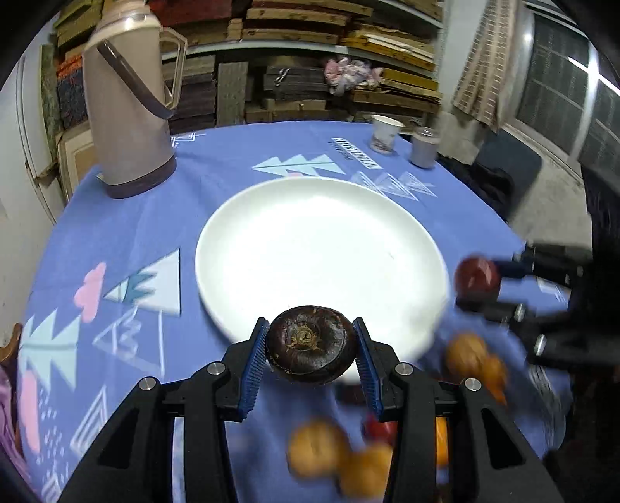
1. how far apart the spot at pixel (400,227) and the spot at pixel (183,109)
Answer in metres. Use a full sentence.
The spot at pixel (400,227) and the spot at pixel (183,109) are 1.318m apart.
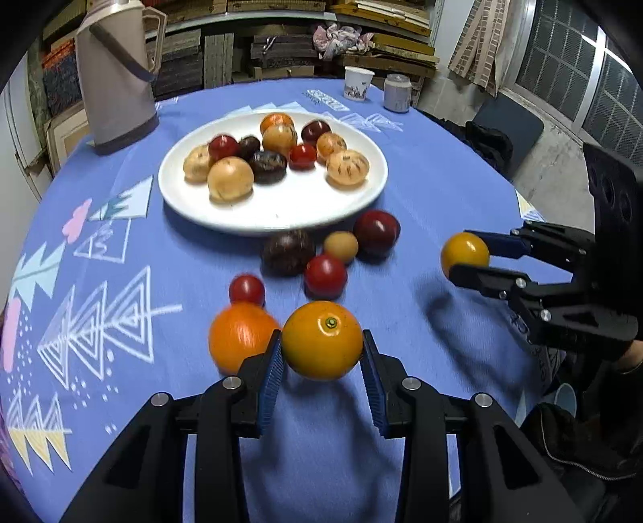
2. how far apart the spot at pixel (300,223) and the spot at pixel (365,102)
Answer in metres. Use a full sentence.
The spot at pixel (300,223) and the spot at pixel (365,102) are 0.509m apart.
